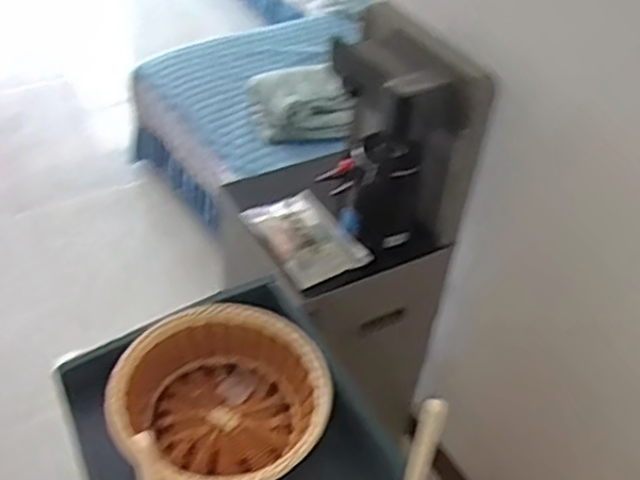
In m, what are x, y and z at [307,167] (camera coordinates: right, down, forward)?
(-0.026, -0.142, 1.385)

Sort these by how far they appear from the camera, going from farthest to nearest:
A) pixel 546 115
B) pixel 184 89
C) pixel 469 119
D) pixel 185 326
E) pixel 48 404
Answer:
pixel 184 89 > pixel 48 404 > pixel 469 119 > pixel 546 115 > pixel 185 326

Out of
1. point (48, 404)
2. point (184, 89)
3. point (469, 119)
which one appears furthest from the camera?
point (184, 89)

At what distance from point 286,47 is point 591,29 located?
1765 millimetres

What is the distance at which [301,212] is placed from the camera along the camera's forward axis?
49.53 inches

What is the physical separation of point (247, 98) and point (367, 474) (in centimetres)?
156.1

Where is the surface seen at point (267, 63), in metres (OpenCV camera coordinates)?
(-0.186, -0.629, 2.505)

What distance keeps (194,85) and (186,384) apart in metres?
1.701

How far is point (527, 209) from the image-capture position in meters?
1.056

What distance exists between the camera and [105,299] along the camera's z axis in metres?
2.308

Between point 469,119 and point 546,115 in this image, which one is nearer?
point 546,115

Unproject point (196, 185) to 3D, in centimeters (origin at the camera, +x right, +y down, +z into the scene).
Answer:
(-40.5, -17.8, 229.8)

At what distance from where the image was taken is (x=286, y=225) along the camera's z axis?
4.013ft

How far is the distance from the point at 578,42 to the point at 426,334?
669 millimetres

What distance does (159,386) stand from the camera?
869 mm

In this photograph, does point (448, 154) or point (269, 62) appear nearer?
point (448, 154)

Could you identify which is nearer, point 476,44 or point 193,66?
point 476,44

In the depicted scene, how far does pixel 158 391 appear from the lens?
86.5cm

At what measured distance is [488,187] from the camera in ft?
3.681

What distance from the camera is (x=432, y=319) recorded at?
4.482ft

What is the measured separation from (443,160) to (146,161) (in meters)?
1.608

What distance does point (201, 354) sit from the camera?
90.5cm

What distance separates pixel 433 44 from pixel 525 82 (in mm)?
157
